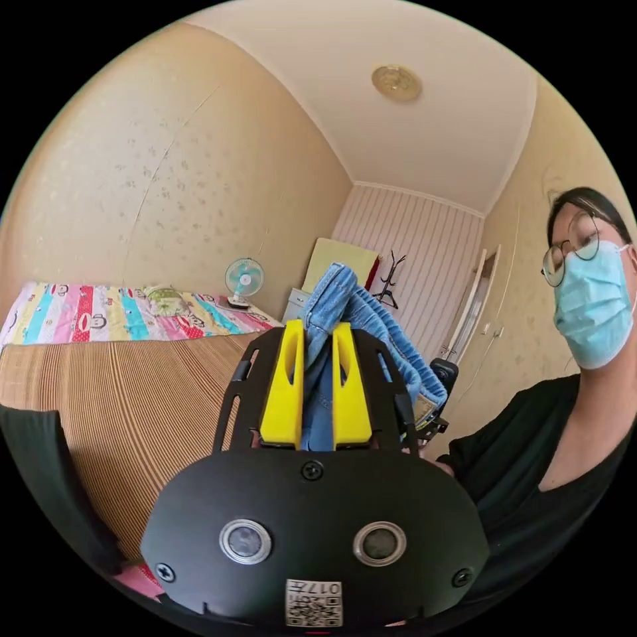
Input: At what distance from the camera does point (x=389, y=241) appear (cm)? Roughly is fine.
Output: 252
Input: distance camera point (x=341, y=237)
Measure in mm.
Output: 2823
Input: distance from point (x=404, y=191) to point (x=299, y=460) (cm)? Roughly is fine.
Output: 340
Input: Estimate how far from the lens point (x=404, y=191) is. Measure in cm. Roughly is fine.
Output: 233
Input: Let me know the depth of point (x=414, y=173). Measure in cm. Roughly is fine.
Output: 187
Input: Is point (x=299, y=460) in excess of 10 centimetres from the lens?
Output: no
